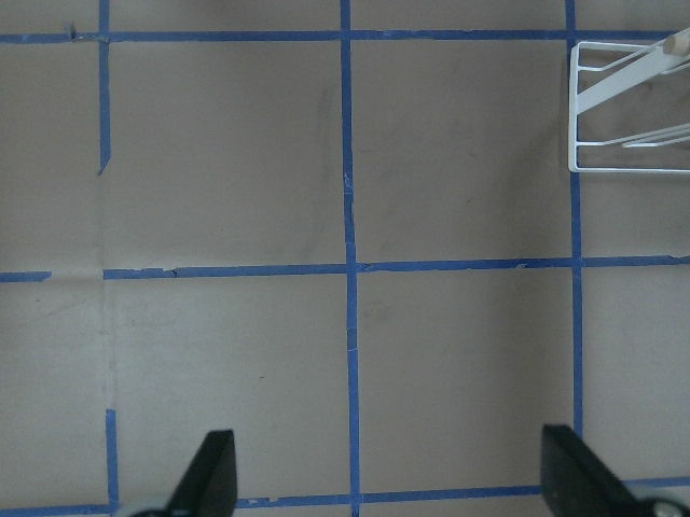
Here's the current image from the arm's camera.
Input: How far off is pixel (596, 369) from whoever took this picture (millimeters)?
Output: It's 531mm away.
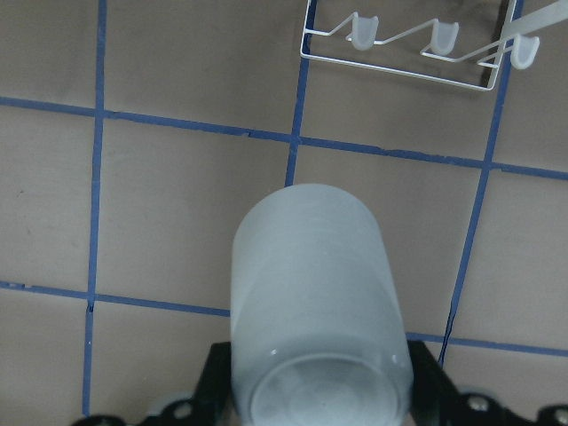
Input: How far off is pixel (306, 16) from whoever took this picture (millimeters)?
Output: It's 467mm away.
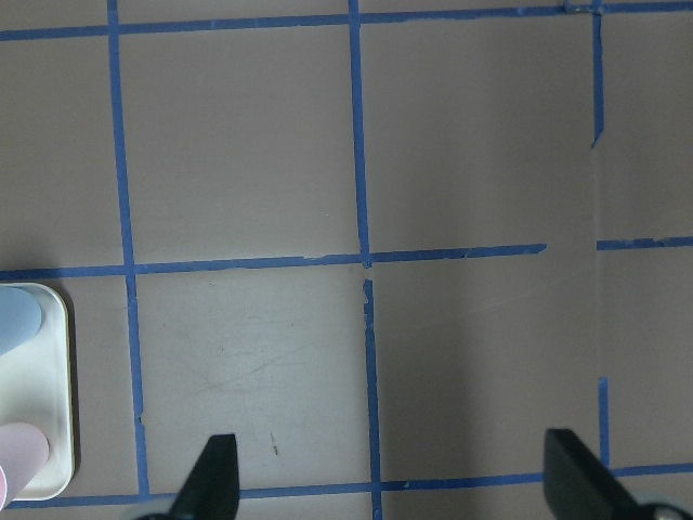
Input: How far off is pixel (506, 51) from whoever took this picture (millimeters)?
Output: It's 506mm away.
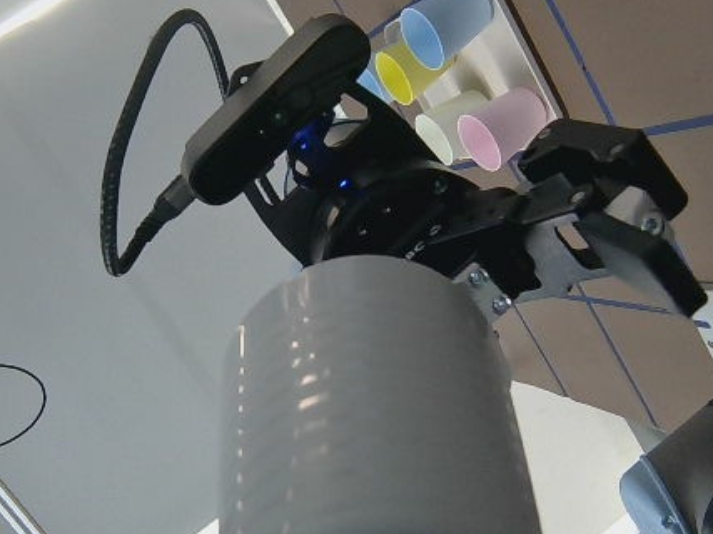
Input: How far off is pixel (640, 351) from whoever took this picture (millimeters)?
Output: It's 1097mm away.
